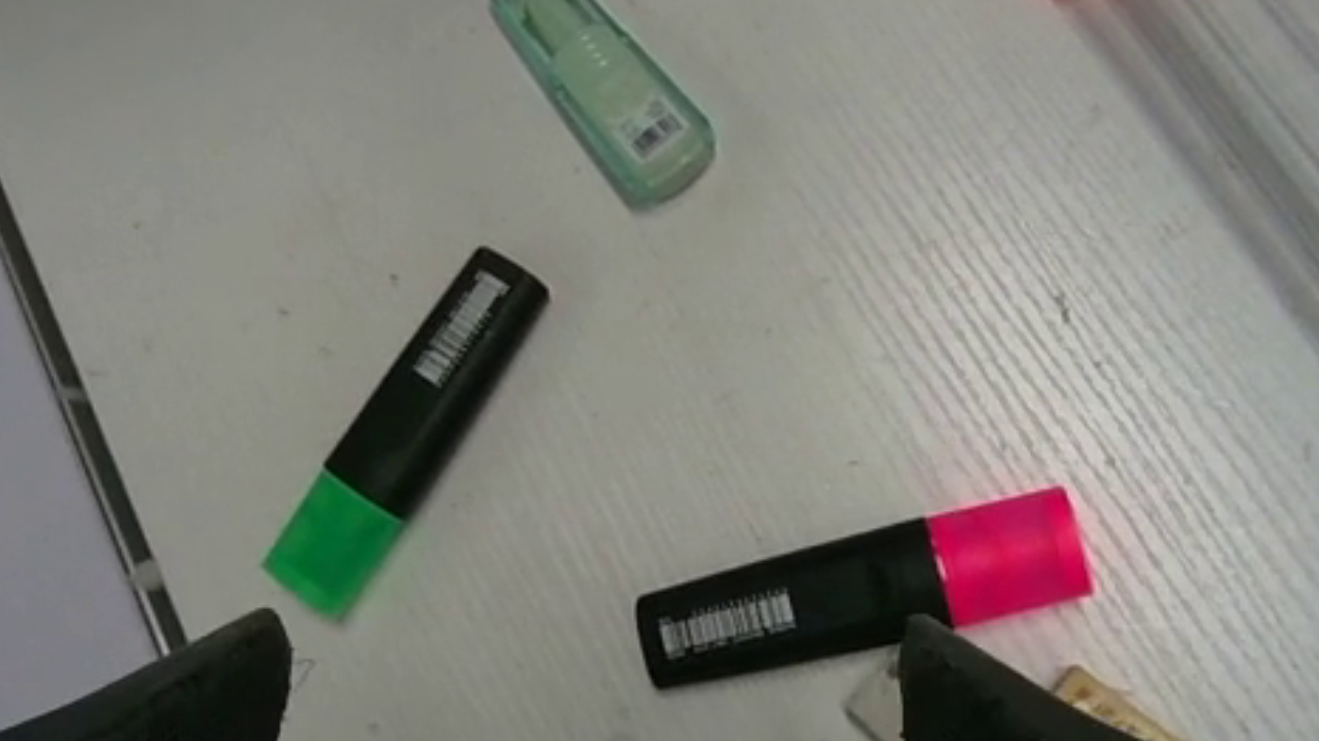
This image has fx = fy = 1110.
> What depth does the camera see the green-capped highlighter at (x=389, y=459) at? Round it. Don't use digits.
Twenty-nine centimetres
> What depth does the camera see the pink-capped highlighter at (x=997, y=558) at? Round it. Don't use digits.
Twenty-five centimetres
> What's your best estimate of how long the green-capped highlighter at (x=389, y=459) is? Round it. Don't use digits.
Ten centimetres
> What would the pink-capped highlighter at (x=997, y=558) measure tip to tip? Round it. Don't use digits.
Ten centimetres
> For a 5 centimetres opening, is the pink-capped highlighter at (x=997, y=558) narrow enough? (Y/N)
Y
